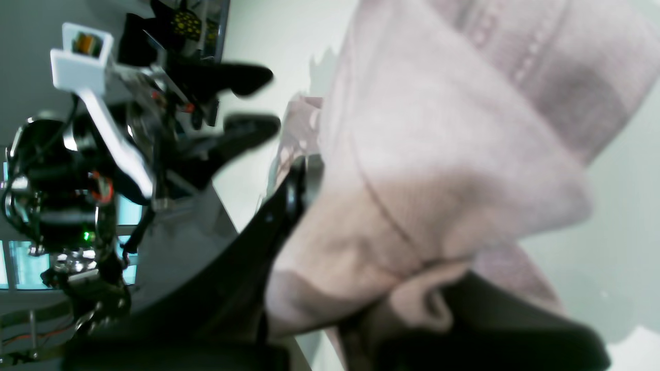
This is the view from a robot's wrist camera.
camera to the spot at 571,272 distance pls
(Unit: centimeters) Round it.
15 cm.
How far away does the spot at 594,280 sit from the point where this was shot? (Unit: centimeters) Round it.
14 cm.
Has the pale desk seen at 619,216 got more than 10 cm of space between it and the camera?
Yes.
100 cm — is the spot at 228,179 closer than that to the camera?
Yes.
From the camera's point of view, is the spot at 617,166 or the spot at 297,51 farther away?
The spot at 297,51.
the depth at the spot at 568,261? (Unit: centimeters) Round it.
15 cm.
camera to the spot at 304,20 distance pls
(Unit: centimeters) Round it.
37 cm.
